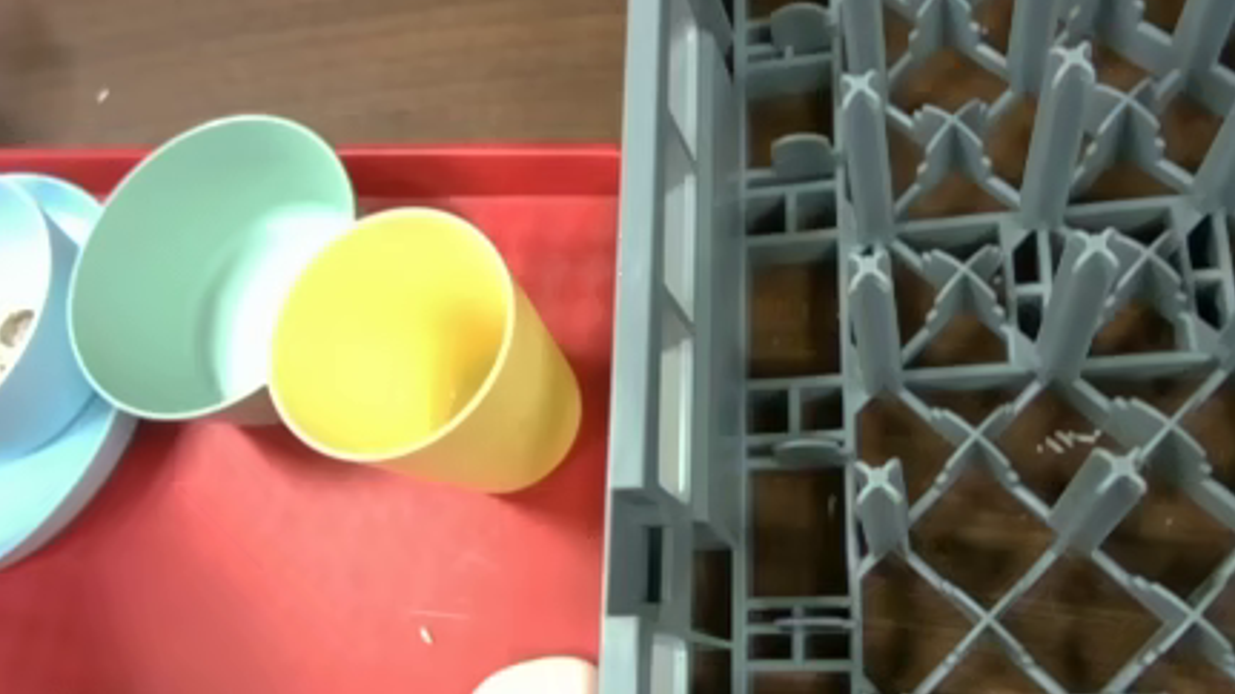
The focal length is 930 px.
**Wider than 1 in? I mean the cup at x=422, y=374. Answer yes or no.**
yes

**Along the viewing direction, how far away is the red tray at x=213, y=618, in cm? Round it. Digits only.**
35

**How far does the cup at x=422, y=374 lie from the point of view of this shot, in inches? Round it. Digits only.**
12

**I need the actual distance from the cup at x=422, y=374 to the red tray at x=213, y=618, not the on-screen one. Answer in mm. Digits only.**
129

